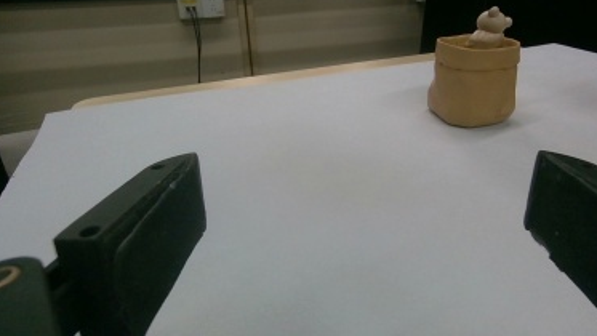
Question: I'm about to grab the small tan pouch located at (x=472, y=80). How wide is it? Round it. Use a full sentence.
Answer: To fit around the small tan pouch located at (x=472, y=80), the fingers should spread 8 centimetres.

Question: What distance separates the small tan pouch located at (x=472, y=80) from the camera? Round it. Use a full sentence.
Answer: From the viewpoint of this photo, the small tan pouch located at (x=472, y=80) is 32 centimetres away.

